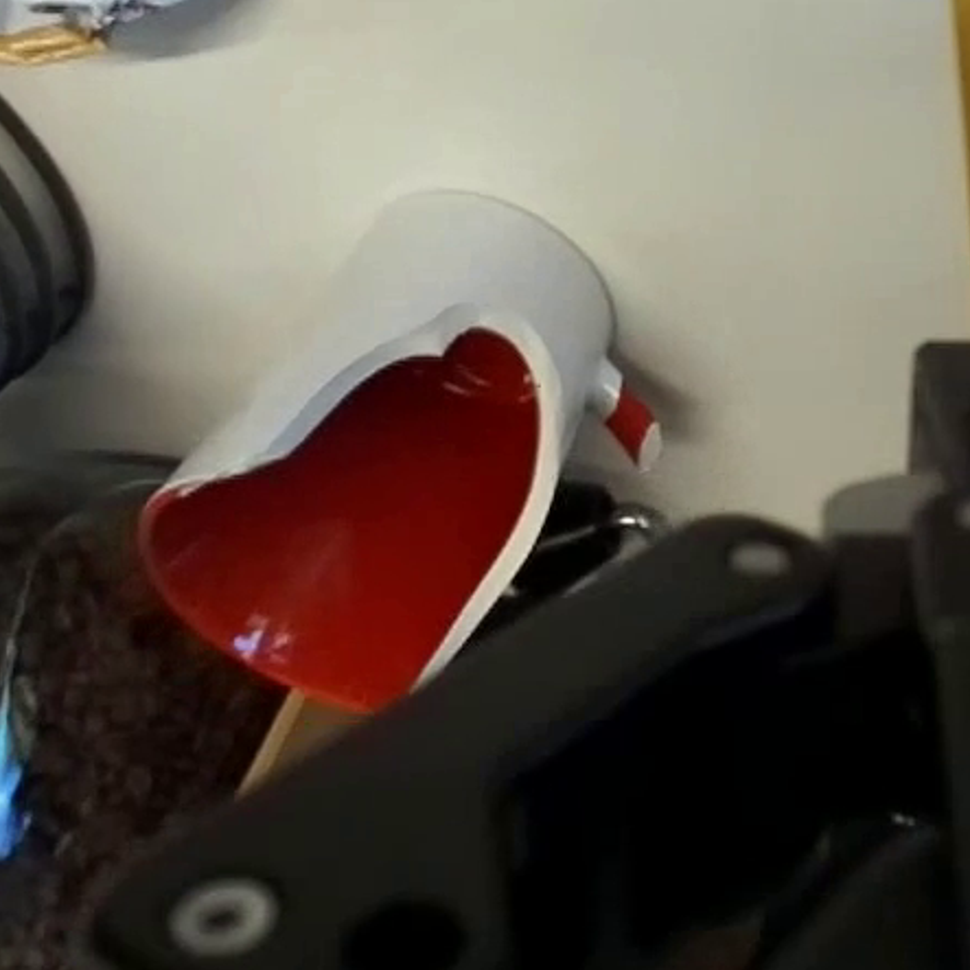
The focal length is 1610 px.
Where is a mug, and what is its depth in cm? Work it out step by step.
Position in the image: (344, 520)
Edge pixels: (253, 666), (582, 254)
Apparent size = √((582 - 253)² + (666 - 254)²) = 527 px
Actual size ≈ 13.3 cm
Depth = focal length × actual size / apparent size = 1610 × 13.3 / 527 = 40.6 cm
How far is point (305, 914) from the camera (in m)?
0.085
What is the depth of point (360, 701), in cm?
40.0
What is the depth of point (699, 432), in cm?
46.4
